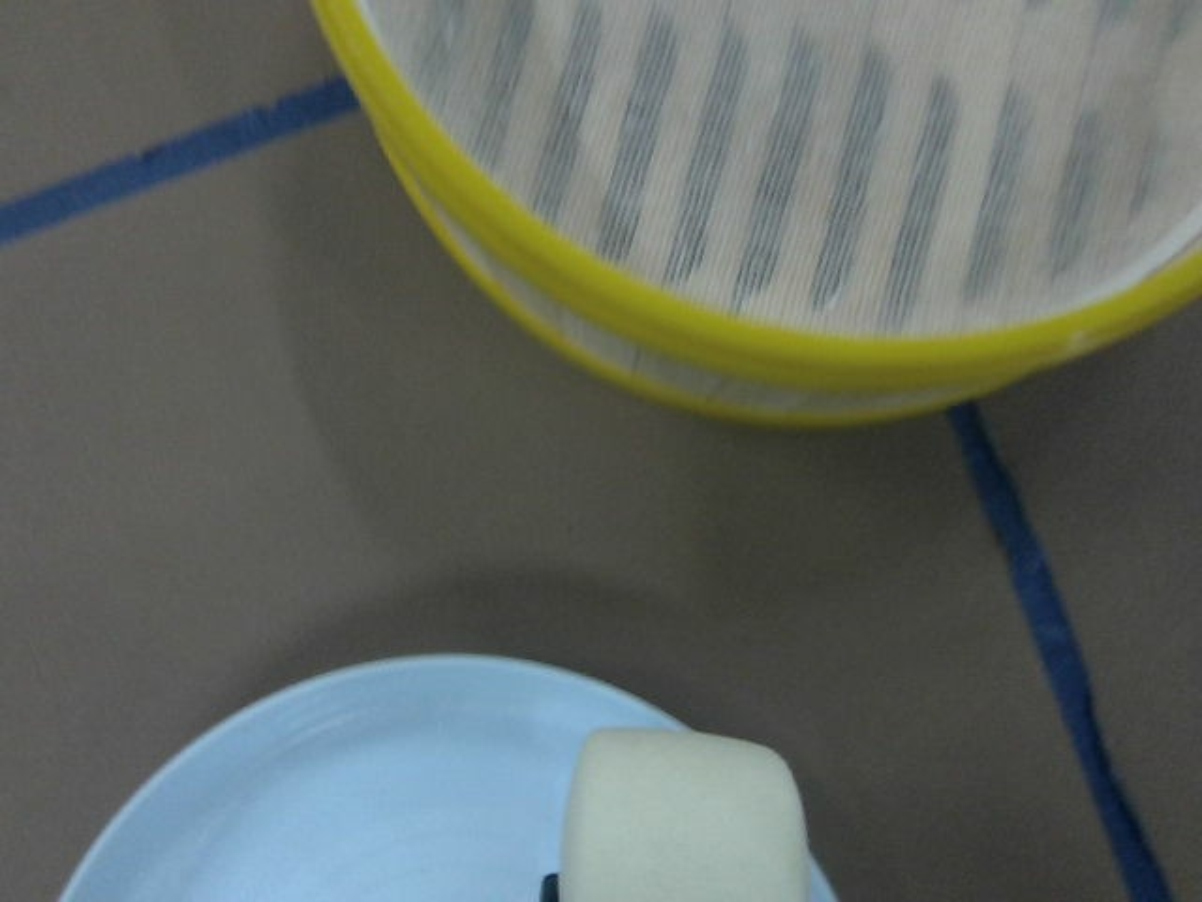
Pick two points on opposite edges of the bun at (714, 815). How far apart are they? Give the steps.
Real size ~ 3.1 cm
Edge pixels: (566, 815), (802, 815)
Apparent size = 802 - 566 = 236 px
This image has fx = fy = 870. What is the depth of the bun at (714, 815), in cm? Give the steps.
Distance = focal length * real size / apparent size = 870 * 3.1 / 236 = 11.4 cm
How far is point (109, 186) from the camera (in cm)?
22.8
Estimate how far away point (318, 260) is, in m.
0.227
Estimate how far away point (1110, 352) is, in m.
0.229
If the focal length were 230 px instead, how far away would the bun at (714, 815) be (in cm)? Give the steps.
Distance = focal length * real size / apparent size = 230 * 3.1 / 236 = 3.0 cm
